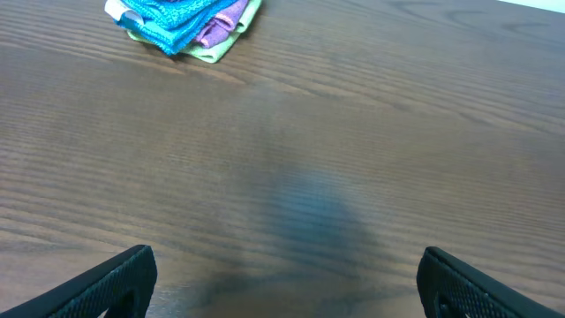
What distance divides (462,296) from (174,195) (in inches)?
7.55

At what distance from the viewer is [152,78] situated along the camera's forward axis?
11.13 inches

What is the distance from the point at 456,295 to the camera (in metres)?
0.075

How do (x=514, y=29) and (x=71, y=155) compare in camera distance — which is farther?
(x=514, y=29)

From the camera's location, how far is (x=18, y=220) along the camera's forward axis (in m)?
0.189

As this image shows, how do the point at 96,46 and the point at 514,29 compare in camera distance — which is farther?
the point at 514,29

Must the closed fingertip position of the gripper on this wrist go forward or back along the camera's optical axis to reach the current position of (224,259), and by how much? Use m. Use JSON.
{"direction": "forward", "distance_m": 0.099}

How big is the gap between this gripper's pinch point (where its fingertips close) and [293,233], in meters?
0.119

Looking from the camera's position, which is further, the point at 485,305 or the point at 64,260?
the point at 64,260

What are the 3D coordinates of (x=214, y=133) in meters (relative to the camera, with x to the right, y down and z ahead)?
(-0.062, -0.023, 0.254)

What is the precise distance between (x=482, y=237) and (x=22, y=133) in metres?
0.381

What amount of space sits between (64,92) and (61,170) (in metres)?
0.087

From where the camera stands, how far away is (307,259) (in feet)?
0.664

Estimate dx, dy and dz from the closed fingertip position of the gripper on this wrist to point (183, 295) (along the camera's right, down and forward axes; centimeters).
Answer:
(-6.2, 5.1, 8.3)

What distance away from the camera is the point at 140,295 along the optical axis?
0.287 ft

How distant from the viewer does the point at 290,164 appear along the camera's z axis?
248 mm

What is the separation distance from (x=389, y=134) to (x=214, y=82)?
18.5 cm

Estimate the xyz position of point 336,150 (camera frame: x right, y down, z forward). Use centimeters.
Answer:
(4.8, -0.8, 26.4)

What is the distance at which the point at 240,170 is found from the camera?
0.777ft

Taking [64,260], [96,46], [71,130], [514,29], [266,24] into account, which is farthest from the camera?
[514,29]

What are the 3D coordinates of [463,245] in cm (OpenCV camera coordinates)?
(14.3, 6.8, 22.7)

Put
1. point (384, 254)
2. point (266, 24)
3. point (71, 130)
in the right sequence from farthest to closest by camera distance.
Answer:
1. point (266, 24)
2. point (71, 130)
3. point (384, 254)

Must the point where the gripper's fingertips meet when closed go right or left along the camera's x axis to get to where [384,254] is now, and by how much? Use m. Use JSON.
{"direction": "right", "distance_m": 0.075}

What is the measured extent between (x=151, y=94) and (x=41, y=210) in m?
0.130

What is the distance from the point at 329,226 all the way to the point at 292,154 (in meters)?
0.071

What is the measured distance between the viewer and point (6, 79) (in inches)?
10.04

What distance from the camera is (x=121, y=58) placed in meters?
0.292
